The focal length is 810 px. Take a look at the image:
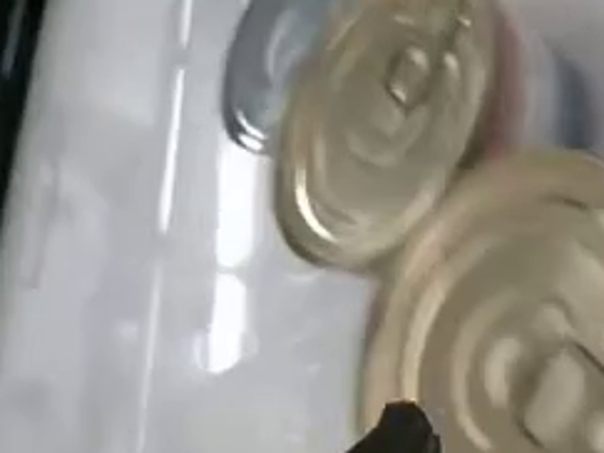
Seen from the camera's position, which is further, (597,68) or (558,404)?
(597,68)

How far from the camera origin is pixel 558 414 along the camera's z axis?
0.450 ft

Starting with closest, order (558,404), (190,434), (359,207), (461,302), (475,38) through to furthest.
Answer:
1. (558,404)
2. (461,302)
3. (475,38)
4. (359,207)
5. (190,434)

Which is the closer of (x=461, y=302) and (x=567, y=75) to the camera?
(x=461, y=302)

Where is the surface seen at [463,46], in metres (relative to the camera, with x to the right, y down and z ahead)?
(0.039, -0.044, 0.197)

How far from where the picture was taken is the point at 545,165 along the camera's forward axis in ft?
0.52

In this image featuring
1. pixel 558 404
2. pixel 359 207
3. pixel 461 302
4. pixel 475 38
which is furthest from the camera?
pixel 359 207

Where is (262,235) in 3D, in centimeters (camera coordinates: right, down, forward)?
(-1.5, 0.4, 34.4)

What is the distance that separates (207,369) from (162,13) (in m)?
0.25

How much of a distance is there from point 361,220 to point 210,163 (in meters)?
0.21

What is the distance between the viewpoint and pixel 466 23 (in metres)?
0.20

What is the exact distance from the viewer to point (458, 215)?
175 millimetres

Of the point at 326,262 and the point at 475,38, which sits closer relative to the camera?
the point at 475,38

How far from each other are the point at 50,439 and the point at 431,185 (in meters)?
0.35

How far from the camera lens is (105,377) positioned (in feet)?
1.43

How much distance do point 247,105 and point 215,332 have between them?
10.1 cm

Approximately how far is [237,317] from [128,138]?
20.0 cm

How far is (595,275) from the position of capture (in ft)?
0.46

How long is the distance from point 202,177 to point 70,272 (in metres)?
0.15

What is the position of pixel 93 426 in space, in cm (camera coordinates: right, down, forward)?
(-10.2, 10.2, 43.2)

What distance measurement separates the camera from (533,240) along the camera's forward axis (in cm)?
15.4

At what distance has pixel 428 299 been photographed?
17.5 cm

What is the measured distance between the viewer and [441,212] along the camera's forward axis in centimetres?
18.1
